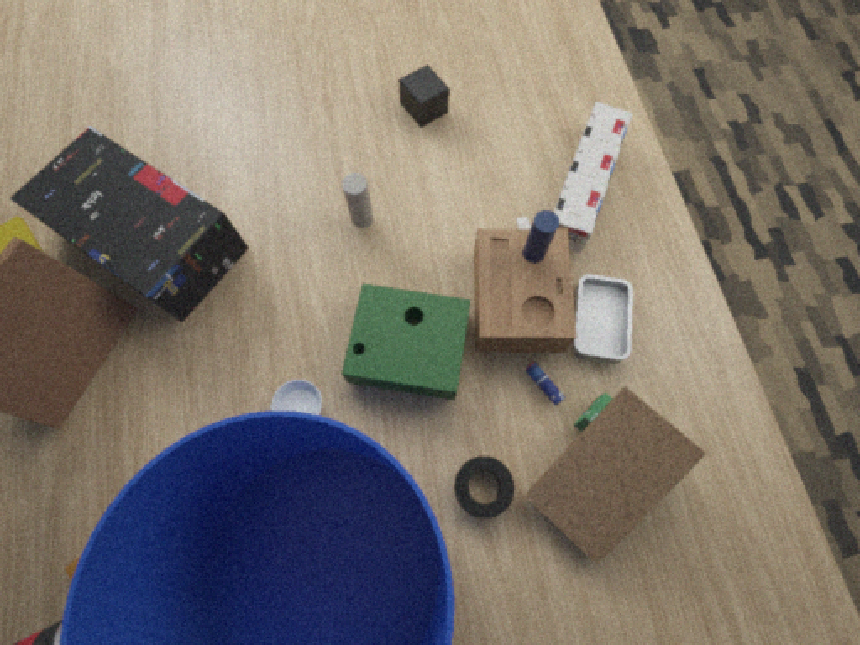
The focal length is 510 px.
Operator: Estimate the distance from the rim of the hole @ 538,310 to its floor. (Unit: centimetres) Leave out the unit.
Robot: 1.0
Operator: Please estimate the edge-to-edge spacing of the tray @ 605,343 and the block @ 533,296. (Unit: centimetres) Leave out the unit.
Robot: 0.8
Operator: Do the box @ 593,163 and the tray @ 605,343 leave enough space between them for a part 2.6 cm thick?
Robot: Yes
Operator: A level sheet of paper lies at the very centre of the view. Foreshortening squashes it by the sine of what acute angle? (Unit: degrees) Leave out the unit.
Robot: 70
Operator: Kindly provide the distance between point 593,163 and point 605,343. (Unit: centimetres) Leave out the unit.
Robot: 21.2
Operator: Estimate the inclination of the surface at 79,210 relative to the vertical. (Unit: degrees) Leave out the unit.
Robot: 90
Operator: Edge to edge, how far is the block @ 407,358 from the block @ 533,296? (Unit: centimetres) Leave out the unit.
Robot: 0.7
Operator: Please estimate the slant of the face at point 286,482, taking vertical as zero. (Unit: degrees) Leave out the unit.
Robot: 90
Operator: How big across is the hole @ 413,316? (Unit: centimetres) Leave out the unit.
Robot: 2.1
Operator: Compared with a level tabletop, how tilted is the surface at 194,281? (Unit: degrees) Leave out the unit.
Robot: 90
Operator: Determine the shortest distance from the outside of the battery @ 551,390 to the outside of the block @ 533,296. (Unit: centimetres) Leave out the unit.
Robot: 1.3
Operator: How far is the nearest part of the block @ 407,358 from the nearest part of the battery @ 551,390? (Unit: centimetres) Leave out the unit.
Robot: 7.0
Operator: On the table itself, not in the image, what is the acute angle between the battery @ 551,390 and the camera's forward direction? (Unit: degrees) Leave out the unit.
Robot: 37
